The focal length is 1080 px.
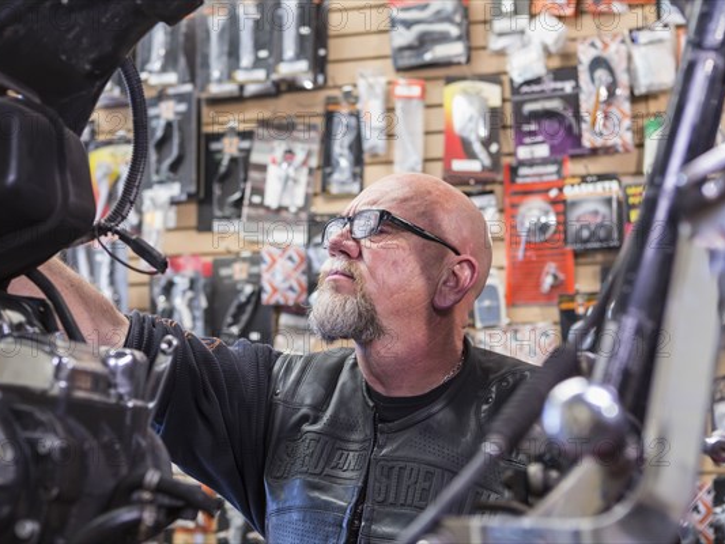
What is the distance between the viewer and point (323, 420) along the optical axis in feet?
6.82

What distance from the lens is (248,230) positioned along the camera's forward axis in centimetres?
417

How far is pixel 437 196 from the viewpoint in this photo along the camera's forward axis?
91.9 inches

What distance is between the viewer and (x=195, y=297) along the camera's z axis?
4.08m

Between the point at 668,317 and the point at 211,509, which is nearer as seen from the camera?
the point at 668,317

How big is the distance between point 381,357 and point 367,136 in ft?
6.82

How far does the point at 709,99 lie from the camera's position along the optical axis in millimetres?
881

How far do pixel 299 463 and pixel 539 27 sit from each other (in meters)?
2.43

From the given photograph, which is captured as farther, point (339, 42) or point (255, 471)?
point (339, 42)

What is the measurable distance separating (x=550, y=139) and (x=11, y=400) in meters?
3.18

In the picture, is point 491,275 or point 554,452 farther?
point 491,275

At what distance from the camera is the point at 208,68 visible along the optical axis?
167 inches

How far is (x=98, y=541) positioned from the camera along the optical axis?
963mm

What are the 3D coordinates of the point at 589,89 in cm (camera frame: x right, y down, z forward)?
(82, -66, 388)

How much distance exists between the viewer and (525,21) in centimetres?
399

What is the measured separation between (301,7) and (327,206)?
771 mm

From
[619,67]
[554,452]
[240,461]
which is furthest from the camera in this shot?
[619,67]

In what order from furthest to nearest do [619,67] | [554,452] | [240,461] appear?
1. [619,67]
2. [240,461]
3. [554,452]

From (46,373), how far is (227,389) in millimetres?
1115

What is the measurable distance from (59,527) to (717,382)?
309 centimetres

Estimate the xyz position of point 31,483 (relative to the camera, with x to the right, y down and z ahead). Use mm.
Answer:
(-290, 186, 939)

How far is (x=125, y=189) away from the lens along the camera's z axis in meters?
1.42

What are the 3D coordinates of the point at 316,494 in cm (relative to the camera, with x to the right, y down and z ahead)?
(-8, 41, 196)
